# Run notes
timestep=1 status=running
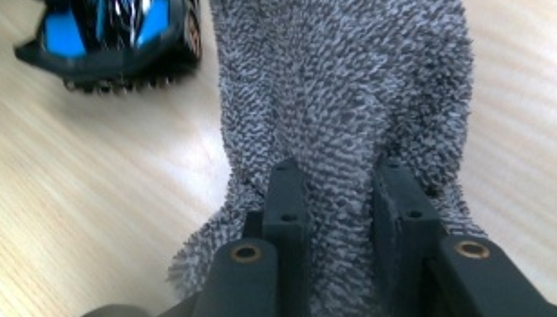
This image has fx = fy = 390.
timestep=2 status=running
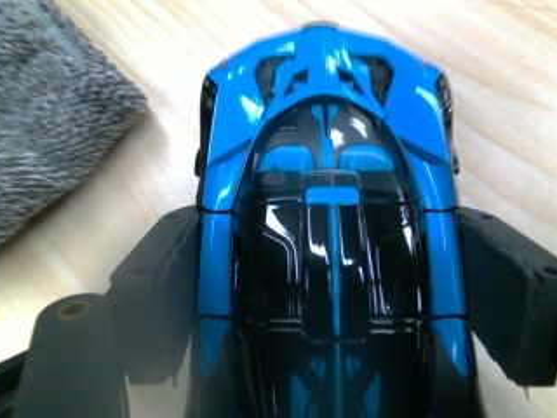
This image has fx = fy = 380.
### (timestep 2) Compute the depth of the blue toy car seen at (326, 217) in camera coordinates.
Depth: 7.1 centimeters.

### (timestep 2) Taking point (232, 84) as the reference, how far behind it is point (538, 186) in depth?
Point (538, 186) sits 2.1 centimeters further back.

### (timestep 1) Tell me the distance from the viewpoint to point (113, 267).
The camera is 15.4 centimeters from point (113, 267).

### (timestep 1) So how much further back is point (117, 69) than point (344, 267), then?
I'd say 7.7 centimeters.

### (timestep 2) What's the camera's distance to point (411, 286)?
Somewhere near 7.1 centimeters.

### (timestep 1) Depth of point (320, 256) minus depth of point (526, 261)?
Roughly -6.0 centimeters.

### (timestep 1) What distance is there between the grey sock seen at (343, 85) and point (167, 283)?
About 10.8 centimeters apart.

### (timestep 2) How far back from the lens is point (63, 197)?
12.6 centimeters.

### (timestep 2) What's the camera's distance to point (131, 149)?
Roughly 12.9 centimeters from the viewpoint.

